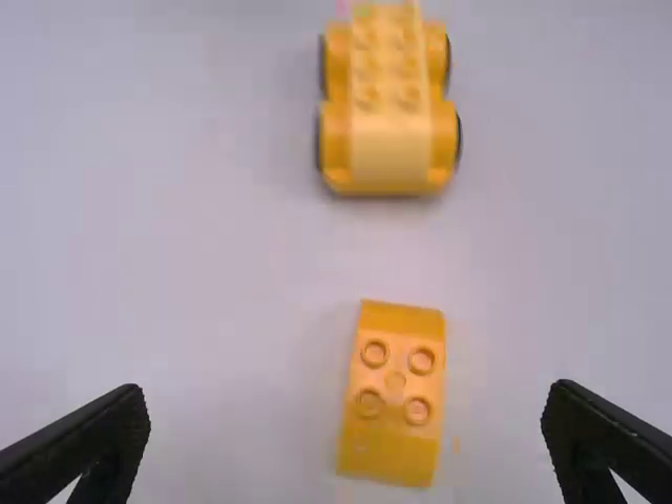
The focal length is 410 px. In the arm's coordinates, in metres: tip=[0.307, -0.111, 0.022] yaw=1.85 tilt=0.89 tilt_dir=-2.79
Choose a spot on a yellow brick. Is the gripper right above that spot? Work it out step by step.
Yellow brick: pixel (392, 395)
Spot straight below the gripper: (357, 415)
Error right in the picture ≈ 0.011 m
Error up in the picture ≈ 0.006 m
Picture right, in the arm's axes = (cos(yaw), sin(yaw)) = (cos(1.85), sin(1.85)) = (-0.276, 0.961)
Picture up, in the arm's axes = (-sin(yaw), cos(yaw)) = (-0.961, -0.276)
Move = error right * picture right + error up * picture up = 0.011 * (-0.276, 0.961) + 0.006 * (-0.961, -0.276) = (-0.009, 0.009) m
New position = tip + move = (0.307, -0.111) + (-0.009, 0.009) = (0.298, -0.102) m
Distance to move = sqrt((-0.009)^2 + 0.009^2) = 0.013 m
Lined up (within 0.02 m)? 0.013 < 0.02, so yes
